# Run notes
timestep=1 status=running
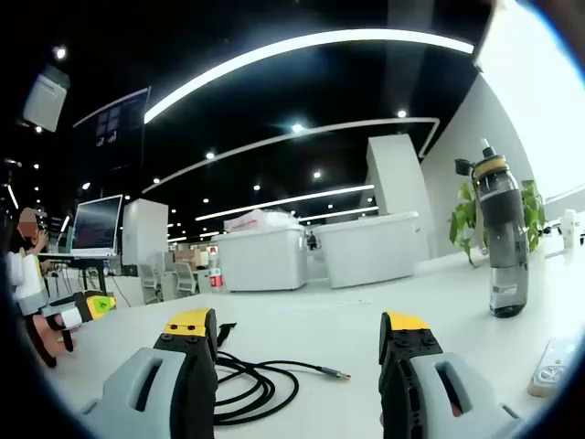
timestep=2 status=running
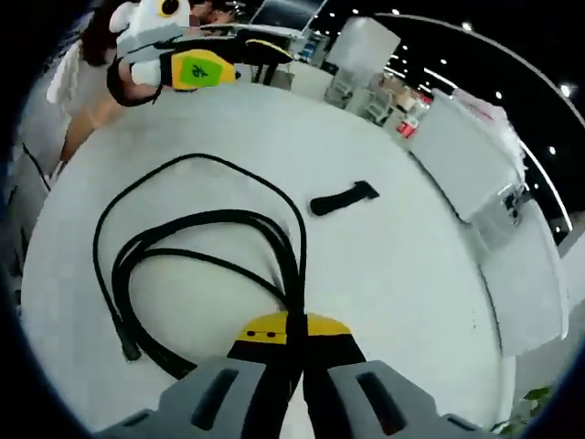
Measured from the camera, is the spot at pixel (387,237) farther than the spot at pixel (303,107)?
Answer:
no
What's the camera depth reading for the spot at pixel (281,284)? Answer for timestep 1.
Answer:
That's 0.75 m.
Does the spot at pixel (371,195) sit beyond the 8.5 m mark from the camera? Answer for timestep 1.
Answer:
no
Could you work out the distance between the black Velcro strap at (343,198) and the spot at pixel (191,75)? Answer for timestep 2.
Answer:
That's roughly 0.20 m.
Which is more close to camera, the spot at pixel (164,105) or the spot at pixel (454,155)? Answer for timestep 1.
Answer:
The spot at pixel (164,105) sits closer.
